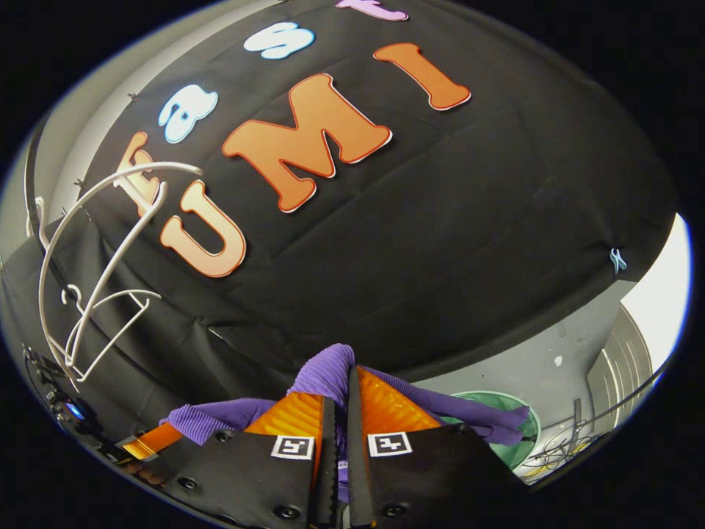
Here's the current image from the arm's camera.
- Give the range difference of the spot at pixel 156,332 relative to the spot at pixel 218,160. (Unit: centimeters) A rough figure will do.
- 18 cm.
- Which is nearer in depth, the spot at pixel 499,331 or the spot at pixel 427,141?
- The spot at pixel 427,141.
- Say whether the spot at pixel 246,256 sits closer to the lens than the spot at pixel 354,325 does.
- Yes.
